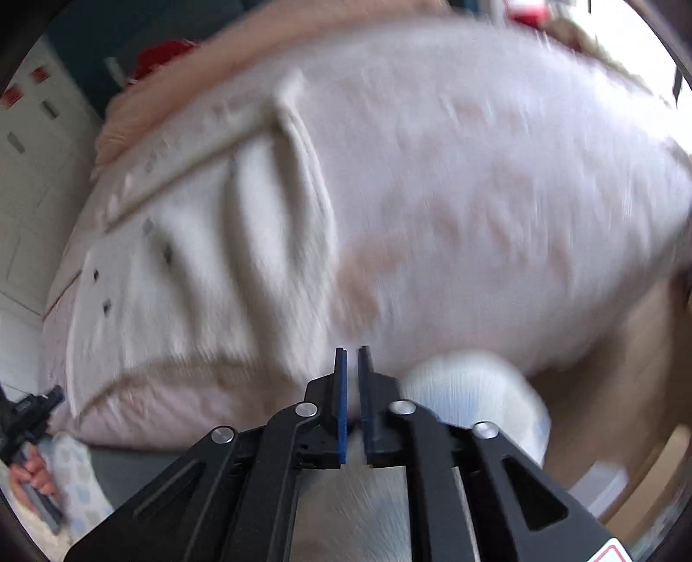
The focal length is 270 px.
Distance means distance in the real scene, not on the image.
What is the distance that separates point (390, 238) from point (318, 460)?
16.8cm

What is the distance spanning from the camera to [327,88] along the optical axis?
1.175ft

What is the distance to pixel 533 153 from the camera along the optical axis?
0.204 meters

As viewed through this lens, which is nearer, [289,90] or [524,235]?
[524,235]

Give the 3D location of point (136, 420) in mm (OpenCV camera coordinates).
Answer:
(-216, 133, 186)

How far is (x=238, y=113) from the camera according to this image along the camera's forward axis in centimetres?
34.9

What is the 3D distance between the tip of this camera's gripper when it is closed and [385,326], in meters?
0.070

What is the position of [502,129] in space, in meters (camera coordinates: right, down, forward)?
(0.175, -0.184, 0.230)

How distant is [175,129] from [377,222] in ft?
2.292

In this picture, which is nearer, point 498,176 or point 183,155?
point 498,176

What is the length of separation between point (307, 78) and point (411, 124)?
12.52 inches

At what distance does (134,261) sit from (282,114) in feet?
0.868

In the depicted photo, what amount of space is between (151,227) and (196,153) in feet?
0.464

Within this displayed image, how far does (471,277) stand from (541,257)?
0.063 metres

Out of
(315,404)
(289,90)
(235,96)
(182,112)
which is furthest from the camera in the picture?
(182,112)

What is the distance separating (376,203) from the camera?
0.216m

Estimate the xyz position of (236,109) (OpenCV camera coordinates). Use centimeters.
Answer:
(-19.8, -32.1, 36.8)

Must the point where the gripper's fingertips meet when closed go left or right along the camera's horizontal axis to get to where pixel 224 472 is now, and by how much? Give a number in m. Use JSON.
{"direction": "left", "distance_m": 0.031}

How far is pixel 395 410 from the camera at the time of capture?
72 mm

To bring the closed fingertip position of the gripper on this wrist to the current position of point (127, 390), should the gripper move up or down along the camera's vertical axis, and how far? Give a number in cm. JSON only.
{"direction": "down", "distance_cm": 7.0}

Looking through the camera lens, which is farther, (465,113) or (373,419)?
(465,113)

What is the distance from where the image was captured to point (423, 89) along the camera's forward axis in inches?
11.72

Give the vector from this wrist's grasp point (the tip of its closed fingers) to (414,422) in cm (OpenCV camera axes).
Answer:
(1.7, 0.0, -6.3)

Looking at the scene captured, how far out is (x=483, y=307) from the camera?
17.0cm

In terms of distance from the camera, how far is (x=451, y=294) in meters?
0.180

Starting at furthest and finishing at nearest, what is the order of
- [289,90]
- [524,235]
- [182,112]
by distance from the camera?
[182,112], [289,90], [524,235]

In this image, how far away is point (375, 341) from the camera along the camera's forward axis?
19.3 centimetres
